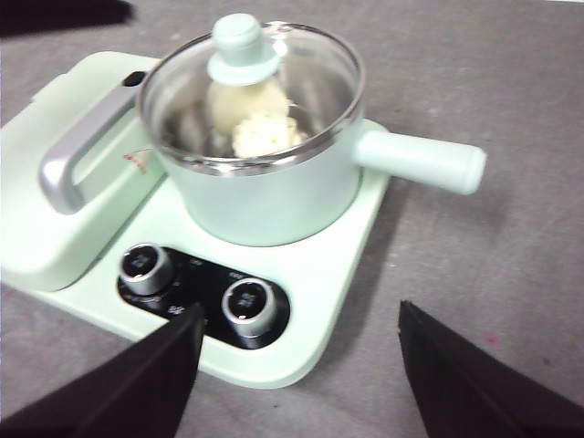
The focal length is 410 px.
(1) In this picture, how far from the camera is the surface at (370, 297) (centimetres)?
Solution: 33.7 centimetres
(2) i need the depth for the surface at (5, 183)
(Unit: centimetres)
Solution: 33.5 centimetres
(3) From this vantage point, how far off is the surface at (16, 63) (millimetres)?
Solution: 640 millimetres
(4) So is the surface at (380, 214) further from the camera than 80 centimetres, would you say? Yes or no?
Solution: no
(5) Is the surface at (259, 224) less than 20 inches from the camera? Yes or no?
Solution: yes
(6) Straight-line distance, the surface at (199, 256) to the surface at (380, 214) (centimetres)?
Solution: 17.3 centimetres
